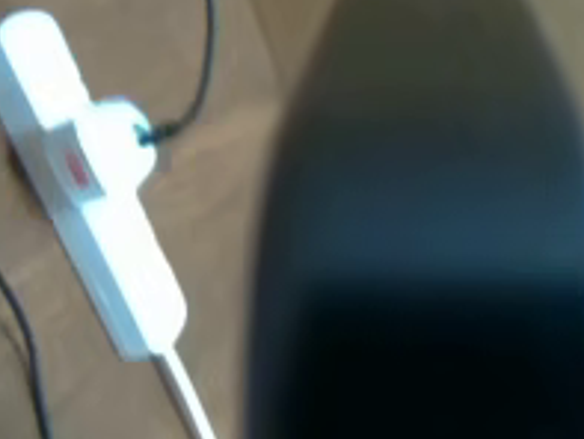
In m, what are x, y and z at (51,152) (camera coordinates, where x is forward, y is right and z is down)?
(0.555, -0.128, -0.035)

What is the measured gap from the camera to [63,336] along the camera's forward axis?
1.868 ft

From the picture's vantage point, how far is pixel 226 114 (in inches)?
32.68

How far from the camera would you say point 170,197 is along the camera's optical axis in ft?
2.336

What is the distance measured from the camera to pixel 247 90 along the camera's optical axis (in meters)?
0.879

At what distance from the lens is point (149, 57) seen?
0.734 metres

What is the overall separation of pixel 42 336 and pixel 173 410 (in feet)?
0.412

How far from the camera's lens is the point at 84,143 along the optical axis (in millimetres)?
547

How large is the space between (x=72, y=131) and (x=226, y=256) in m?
0.241

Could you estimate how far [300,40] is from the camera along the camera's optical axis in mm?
930

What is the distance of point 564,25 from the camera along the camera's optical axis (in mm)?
836

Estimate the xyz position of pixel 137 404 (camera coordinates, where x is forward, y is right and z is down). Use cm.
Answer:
(61.6, -9.5, 11.7)

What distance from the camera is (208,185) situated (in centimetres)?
77.2

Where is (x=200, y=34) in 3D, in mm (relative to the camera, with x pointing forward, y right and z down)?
(817, -70, -147)

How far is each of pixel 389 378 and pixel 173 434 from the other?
2.016 ft
